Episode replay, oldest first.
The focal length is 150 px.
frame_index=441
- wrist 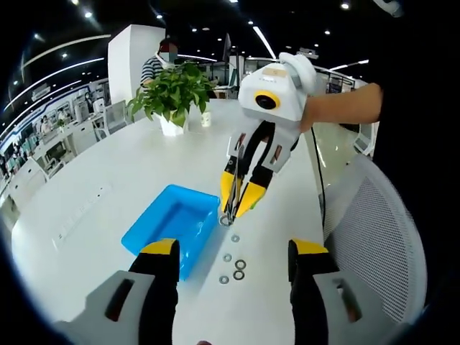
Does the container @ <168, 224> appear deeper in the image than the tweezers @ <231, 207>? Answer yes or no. yes
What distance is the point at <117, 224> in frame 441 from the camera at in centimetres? approx. 26.0 cm
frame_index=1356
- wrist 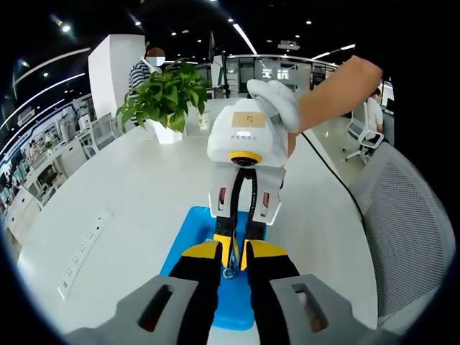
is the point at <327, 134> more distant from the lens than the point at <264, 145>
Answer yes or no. yes
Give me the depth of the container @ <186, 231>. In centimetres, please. approx. 21.4 cm
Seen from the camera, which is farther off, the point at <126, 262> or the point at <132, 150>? the point at <132, 150>
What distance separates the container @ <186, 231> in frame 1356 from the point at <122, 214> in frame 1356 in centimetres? approx. 20.8 cm
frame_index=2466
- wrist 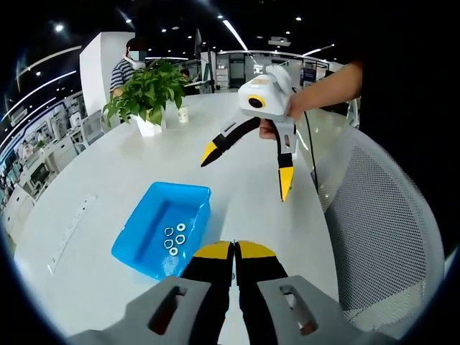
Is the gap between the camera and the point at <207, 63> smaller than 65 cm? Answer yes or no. no
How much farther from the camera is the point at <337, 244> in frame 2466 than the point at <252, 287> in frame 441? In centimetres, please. 3.3 cm
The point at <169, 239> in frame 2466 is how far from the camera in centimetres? approx. 22.6 cm
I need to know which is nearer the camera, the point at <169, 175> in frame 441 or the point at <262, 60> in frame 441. the point at <169, 175> in frame 441
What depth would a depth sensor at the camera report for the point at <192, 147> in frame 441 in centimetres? approx. 57.0 cm
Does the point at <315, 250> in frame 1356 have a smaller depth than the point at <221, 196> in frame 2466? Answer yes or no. yes
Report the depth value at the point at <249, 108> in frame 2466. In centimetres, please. approx. 22.8 cm
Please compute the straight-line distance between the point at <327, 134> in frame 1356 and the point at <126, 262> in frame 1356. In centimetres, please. approx. 336.7 cm
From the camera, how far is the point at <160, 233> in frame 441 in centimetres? approx. 25.7 cm
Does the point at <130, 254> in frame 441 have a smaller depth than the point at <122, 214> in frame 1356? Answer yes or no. yes
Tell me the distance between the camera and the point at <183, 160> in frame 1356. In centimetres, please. approx. 47.1 cm
